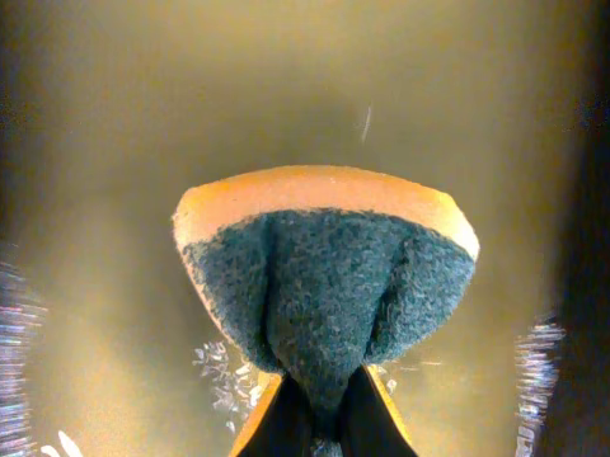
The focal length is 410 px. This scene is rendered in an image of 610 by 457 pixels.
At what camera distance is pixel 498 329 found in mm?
126

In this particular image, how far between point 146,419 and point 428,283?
101mm

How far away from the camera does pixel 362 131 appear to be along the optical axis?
0.379ft

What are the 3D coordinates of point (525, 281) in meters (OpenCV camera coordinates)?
(0.068, 0.016, 0.123)

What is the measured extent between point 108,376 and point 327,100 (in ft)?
0.343

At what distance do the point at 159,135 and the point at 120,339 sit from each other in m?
0.062

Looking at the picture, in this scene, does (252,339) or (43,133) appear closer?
(252,339)

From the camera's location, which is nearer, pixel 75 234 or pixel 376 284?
pixel 376 284

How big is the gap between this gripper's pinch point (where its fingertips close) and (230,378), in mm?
46

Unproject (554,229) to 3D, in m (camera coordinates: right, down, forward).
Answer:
(0.076, 0.000, 0.120)

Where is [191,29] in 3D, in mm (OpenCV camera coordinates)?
(-30, -53, 111)

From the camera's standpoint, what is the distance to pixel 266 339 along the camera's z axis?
3.20 inches

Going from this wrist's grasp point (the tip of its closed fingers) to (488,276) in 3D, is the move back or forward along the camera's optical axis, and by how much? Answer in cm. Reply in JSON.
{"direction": "forward", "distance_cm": 2.8}

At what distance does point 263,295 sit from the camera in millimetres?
79

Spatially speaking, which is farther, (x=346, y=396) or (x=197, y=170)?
(x=197, y=170)

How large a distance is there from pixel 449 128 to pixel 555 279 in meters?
0.058

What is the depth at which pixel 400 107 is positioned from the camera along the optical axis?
0.114 m

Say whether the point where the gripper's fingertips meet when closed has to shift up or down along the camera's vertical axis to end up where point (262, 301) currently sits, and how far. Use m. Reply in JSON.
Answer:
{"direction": "up", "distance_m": 0.020}

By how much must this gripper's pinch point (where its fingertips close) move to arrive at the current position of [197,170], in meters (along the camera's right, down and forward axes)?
(-0.035, -0.050, 0.023)

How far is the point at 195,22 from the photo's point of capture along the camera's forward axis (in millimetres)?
110

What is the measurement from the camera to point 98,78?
0.113 m

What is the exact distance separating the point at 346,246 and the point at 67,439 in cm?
11.7

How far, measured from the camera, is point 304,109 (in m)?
0.114

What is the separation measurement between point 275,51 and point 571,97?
0.279ft

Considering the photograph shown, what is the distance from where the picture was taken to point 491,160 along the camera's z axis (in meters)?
0.117
